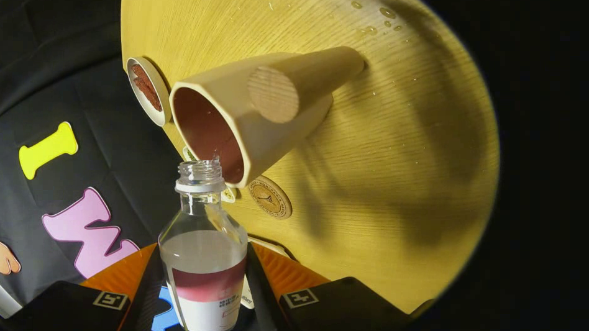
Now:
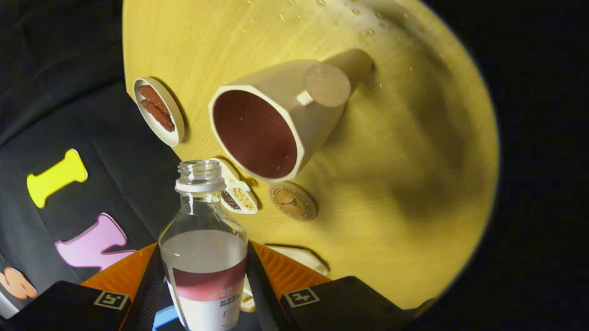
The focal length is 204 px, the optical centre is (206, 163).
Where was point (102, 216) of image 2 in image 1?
[89, 190]
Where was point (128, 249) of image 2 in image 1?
[111, 225]
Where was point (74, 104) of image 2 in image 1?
[71, 78]
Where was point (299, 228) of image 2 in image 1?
[273, 224]
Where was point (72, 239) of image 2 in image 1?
[58, 212]
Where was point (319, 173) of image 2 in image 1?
[297, 173]
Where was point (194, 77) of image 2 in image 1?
[182, 60]
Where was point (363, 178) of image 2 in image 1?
[339, 187]
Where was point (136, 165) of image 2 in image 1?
[126, 142]
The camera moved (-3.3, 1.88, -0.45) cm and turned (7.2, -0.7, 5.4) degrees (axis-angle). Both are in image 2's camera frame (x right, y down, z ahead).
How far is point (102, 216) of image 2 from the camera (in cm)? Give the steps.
Match in image 1: (89, 190)
Lens distortion: too large to triangulate
Depth by eye ≈ 61.6 cm
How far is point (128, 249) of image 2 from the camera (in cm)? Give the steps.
Match in image 1: (111, 225)
Lens distortion: too large to triangulate
Depth by eye ≈ 58.7 cm
